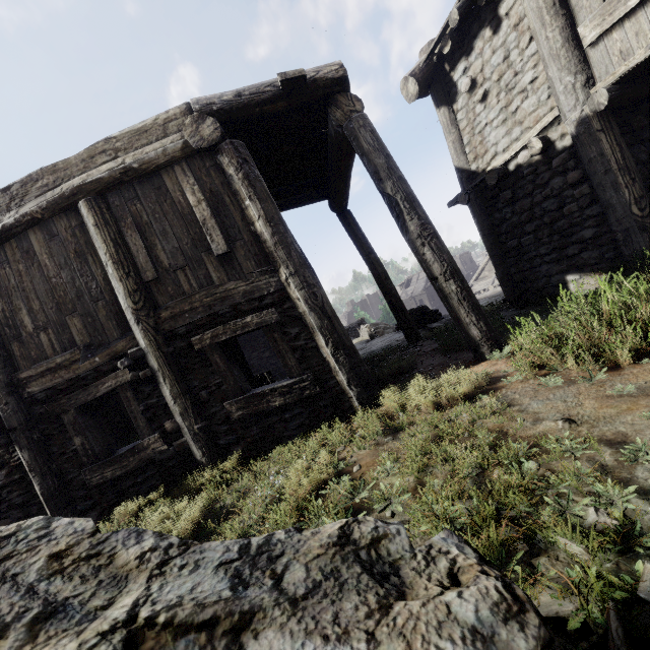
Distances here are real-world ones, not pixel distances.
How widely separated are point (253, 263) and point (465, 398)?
138 inches

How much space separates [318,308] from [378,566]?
402 cm

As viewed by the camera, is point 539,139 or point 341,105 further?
point 539,139

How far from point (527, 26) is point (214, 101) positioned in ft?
17.9

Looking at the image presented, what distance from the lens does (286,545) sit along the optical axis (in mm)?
1026

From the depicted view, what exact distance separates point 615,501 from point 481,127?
25.2 ft

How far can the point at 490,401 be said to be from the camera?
10.4 ft

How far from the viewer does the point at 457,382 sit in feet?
13.6

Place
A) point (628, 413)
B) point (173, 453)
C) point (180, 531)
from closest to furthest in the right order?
point (628, 413) < point (180, 531) < point (173, 453)

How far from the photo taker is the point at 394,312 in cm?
953

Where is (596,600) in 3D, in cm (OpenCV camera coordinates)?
(108, 110, 130)

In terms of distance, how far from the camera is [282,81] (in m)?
4.80

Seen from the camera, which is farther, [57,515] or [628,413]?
[57,515]

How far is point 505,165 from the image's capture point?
679 centimetres

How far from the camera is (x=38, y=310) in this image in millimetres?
5184

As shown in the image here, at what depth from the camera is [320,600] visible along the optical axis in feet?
2.74

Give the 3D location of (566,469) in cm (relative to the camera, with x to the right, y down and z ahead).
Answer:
(154, 92, 207)

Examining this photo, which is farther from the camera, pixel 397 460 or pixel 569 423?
pixel 397 460

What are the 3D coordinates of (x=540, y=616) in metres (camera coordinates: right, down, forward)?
(0.55, 0.74, 0.82)

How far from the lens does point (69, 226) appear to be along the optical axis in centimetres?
521

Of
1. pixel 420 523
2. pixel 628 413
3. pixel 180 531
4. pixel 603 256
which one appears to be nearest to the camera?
pixel 420 523

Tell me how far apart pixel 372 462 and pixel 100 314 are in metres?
4.74

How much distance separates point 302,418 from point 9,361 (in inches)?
186
